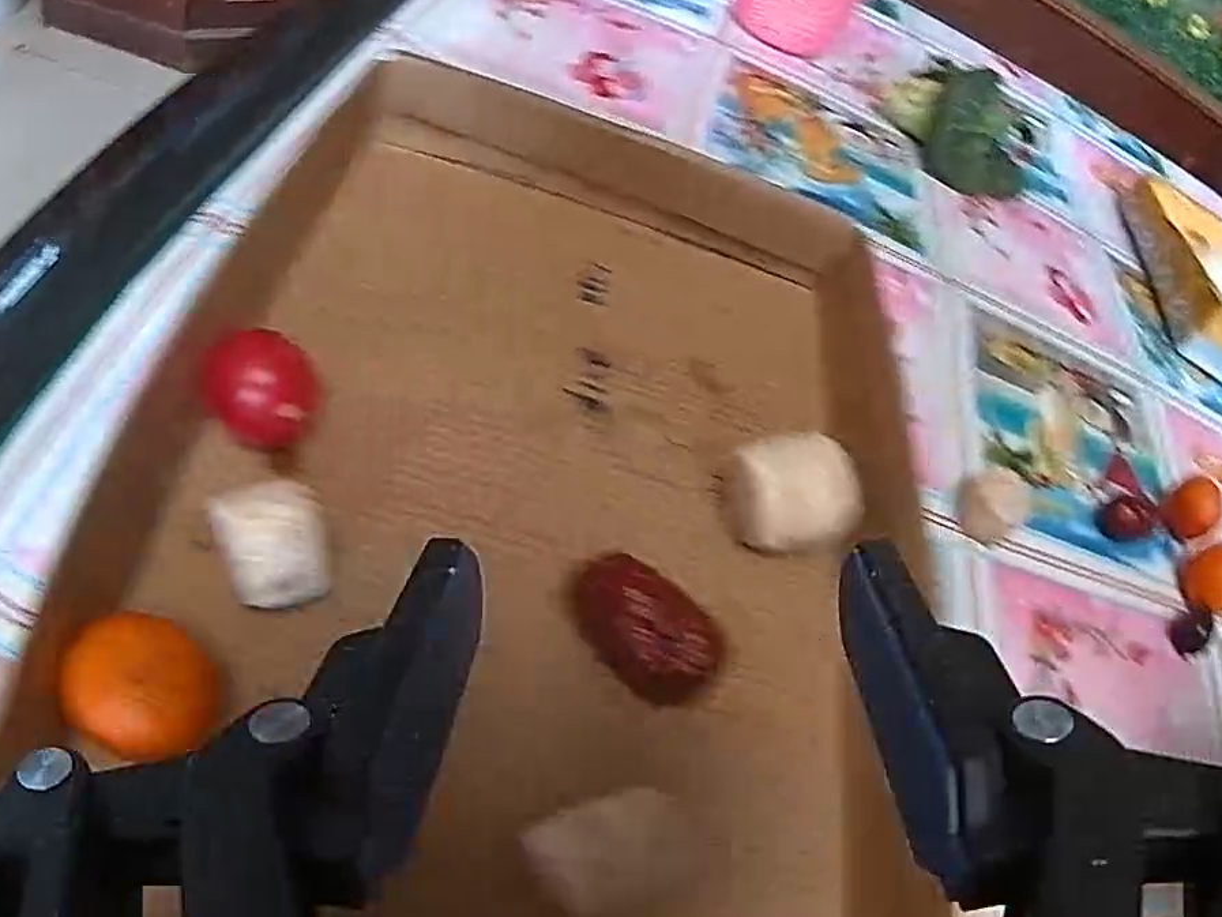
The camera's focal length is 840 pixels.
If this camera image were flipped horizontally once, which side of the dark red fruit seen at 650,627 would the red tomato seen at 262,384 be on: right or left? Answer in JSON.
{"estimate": "right"}
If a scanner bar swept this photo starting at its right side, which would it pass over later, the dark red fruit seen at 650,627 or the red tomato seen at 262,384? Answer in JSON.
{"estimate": "the red tomato"}
